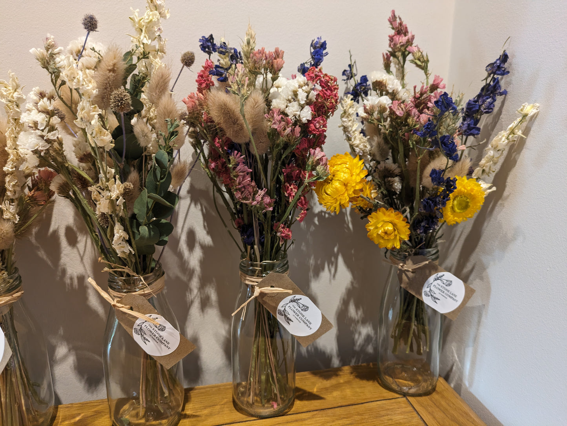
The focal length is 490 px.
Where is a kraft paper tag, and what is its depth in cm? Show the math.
Position in the image: (153, 333)
Endpoints: (119, 299), (181, 359)
Apparent size = √((181 − 119)² + (359 − 299)²) = 86 px
Real size ≈ 9.1 cm
Depth = focal length × real size / apparent size = 490 × 9.1 / 86 = 51.8 cm
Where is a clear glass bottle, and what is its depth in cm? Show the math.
Position in the image: (261, 350)
Endpoints: (254, 262), (266, 416)
Apparent size = √((266 − 254)² + (416 − 262)²) = 154 px
Real size ≈ 18.2 cm
Depth = focal length × real size / apparent size = 490 × 18.2 / 154 = 57.9 cm
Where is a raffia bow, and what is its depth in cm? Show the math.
Position in the image: (119, 304)
Endpoints: (88, 281), (158, 325)
Apparent size = √((158 − 88)² + (325 − 281)²) = 83 px
Real size ≈ 8.5 cm
Depth = focal length × real size / apparent size = 490 × 8.5 / 83 = 50.2 cm
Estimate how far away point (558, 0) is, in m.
0.497
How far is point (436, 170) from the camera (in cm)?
52.4
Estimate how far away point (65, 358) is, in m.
0.619
